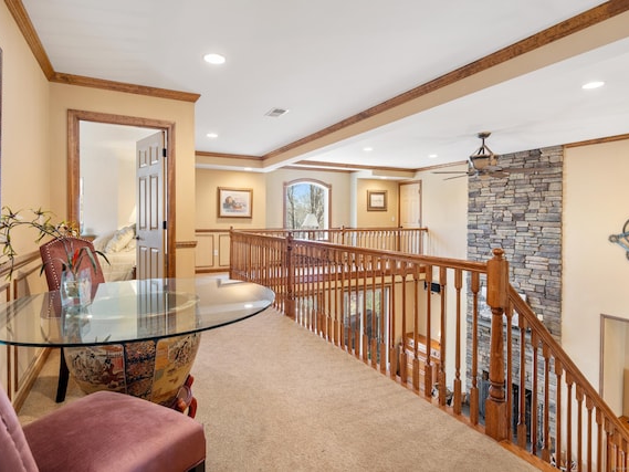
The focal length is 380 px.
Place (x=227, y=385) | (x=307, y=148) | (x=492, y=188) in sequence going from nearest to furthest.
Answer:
1. (x=227, y=385)
2. (x=307, y=148)
3. (x=492, y=188)

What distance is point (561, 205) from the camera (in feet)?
20.5

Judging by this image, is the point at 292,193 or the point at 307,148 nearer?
the point at 307,148

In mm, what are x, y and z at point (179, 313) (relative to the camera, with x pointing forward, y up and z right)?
(1753, -364, -635)

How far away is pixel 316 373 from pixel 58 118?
10.4 feet

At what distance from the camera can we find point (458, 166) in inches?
327

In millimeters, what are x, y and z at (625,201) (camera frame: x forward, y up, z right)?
(5517, 494, 4471)

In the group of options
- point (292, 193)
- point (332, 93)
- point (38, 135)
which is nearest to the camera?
point (38, 135)

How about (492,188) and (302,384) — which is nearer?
(302,384)

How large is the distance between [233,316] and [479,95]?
9.12 ft

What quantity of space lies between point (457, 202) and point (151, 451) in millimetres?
8209

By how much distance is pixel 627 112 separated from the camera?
440 cm

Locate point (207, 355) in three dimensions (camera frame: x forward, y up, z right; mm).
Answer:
(2985, -954, -859)

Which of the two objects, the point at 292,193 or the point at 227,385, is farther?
the point at 292,193

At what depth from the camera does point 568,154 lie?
6189 mm

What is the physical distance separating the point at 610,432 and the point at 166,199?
4009 mm

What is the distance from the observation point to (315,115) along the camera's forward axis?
15.5ft

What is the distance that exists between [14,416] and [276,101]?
3.90 m

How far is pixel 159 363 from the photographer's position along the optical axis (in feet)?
5.92

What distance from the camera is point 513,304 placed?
1.96 metres

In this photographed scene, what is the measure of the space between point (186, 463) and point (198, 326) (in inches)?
20.1

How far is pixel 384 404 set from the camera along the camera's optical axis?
7.38 feet

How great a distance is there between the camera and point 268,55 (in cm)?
300
